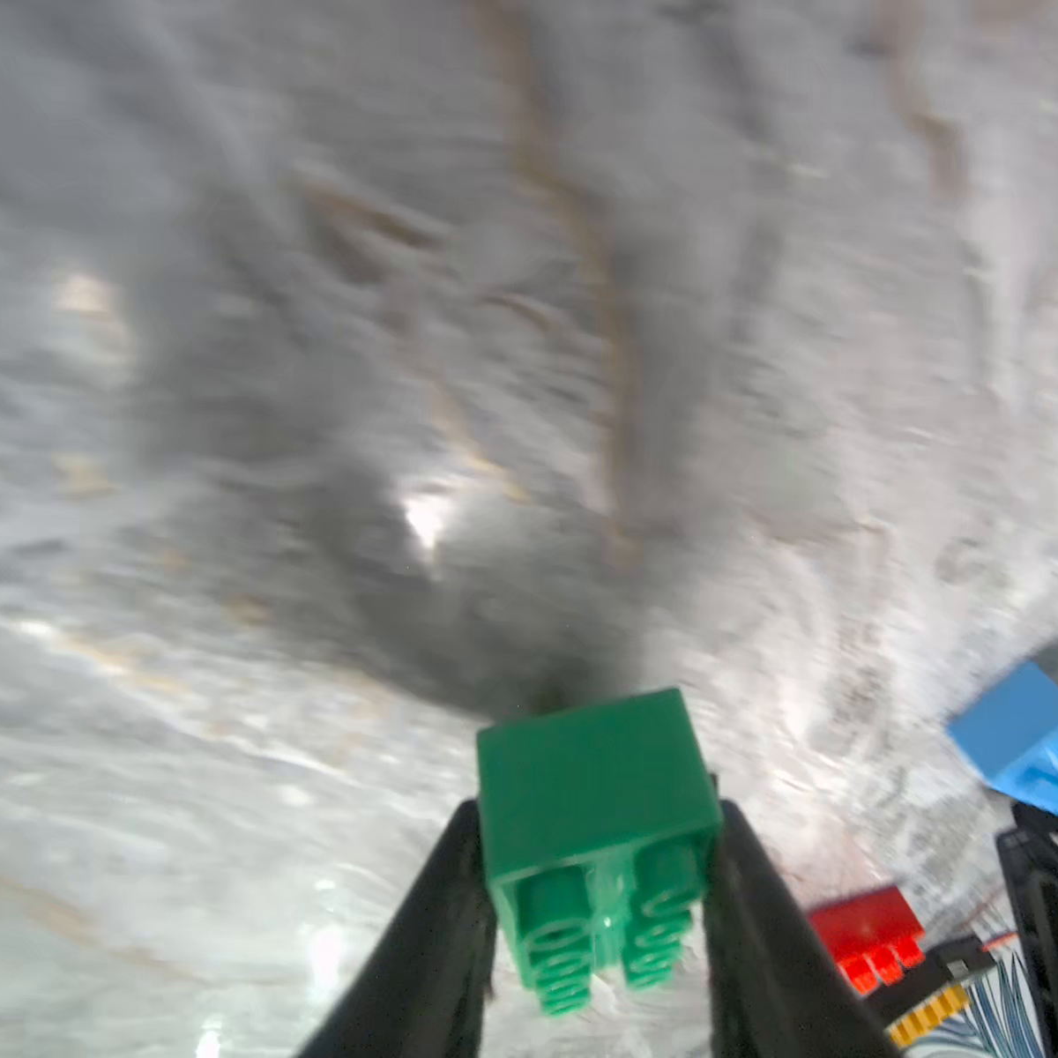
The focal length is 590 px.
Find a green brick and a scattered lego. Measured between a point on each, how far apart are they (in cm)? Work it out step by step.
Green brick: pixel (600, 809), depth ≈ 7.8 cm
Scattered lego: pixel (1030, 740), depth ≈ 17.0 cm
Difference across the image ≈ 12.6 cm
Depth difference = 17.0 - 7.8 = 9.2 cm
Total distance = √(difference across the image² + depth difference²) = √(12.6² + 9.2²) = 15.6 cm
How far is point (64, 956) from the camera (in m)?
0.113
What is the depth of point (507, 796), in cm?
7.9
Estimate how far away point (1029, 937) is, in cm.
22.9
